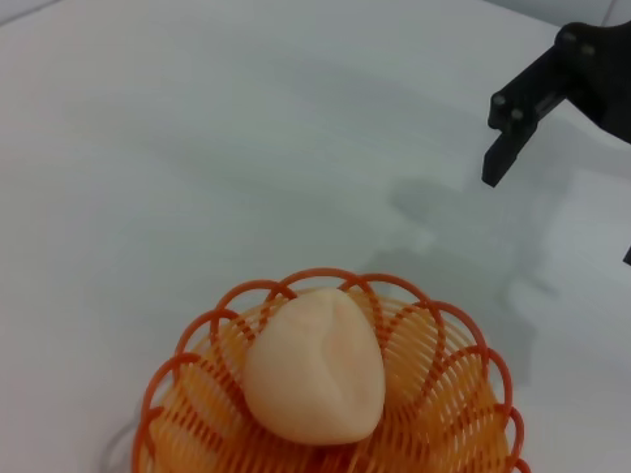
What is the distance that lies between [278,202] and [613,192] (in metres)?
0.255

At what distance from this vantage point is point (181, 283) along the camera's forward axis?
15.46 inches

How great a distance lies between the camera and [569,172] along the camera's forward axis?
1.901 ft

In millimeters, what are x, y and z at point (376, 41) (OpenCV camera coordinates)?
(52, -167, 689)

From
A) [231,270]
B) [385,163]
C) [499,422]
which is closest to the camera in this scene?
[499,422]

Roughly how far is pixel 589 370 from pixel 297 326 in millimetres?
189

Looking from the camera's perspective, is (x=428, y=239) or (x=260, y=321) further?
(x=428, y=239)

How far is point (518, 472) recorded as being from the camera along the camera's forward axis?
1.130 feet

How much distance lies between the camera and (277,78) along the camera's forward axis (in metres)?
0.592

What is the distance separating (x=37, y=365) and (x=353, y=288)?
0.141 meters

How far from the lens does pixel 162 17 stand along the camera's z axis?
0.631 m

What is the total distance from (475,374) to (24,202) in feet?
0.808

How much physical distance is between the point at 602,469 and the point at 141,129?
32.3 centimetres

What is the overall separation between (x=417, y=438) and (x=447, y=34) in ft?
1.634

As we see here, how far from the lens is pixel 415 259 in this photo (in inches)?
17.83

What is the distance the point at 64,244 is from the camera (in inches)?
15.59

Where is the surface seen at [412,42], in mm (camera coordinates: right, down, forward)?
(85, -169, 705)

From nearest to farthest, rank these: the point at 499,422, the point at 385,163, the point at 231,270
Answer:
the point at 499,422
the point at 231,270
the point at 385,163

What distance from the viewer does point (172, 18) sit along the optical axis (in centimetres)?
63.5

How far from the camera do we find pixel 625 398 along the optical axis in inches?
15.77

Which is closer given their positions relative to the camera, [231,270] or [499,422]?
[499,422]

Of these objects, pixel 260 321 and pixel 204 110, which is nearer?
pixel 260 321

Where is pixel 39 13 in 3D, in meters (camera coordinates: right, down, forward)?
(-0.200, -0.162, 0.588)
